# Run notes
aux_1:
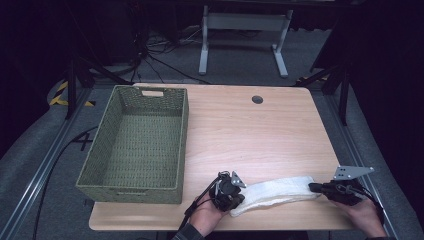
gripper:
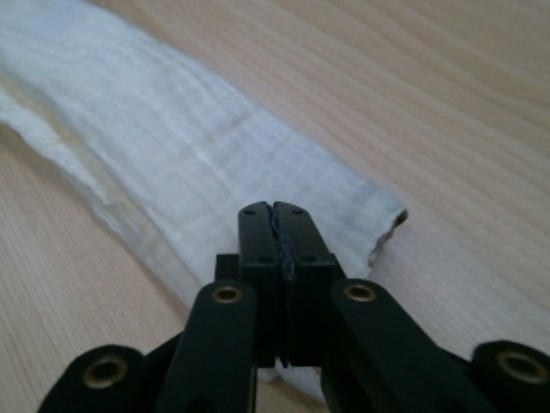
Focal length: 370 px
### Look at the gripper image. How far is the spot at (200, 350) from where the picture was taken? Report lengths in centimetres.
Around 5.4 cm.

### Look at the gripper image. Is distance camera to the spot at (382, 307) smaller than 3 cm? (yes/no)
No.

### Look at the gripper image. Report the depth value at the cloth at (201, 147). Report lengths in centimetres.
Around 13.1 cm.

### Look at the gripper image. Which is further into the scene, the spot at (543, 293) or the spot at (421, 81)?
The spot at (421, 81).

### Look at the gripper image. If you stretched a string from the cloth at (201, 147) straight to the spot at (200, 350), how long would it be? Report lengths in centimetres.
Around 8.9 cm.

